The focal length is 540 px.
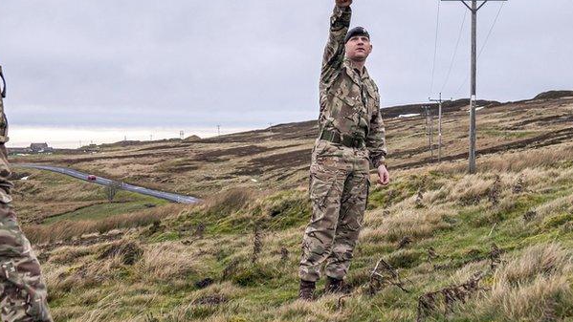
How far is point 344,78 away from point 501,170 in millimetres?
13710

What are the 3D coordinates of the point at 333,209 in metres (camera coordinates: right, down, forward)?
(0.47, 0.51, 5.66)

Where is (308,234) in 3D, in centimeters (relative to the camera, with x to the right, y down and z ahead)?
(22, 77, 570)

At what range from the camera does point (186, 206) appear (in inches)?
889

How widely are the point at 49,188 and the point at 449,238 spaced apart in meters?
57.2

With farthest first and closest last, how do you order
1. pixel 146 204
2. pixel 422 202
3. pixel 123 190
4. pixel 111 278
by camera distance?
pixel 123 190 > pixel 146 204 > pixel 422 202 > pixel 111 278

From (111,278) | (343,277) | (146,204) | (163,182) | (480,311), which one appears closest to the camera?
(480,311)

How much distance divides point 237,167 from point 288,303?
5836 cm

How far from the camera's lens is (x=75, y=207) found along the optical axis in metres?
39.9

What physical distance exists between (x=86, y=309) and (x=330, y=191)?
3374 mm

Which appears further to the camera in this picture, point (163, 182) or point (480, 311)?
point (163, 182)

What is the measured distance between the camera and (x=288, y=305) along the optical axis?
5.24 m

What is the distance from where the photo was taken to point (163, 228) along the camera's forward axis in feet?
56.5

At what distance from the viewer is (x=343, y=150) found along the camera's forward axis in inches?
226

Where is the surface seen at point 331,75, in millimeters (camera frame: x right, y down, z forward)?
(466, -904, 5817)

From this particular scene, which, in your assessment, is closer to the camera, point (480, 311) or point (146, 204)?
point (480, 311)

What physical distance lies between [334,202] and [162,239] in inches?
402

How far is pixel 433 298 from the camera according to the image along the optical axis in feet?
14.1

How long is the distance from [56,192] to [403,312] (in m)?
55.8

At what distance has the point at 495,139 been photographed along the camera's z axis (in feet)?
164

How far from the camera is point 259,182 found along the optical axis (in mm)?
45952

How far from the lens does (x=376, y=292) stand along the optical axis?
5257 mm

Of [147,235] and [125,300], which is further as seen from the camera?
[147,235]
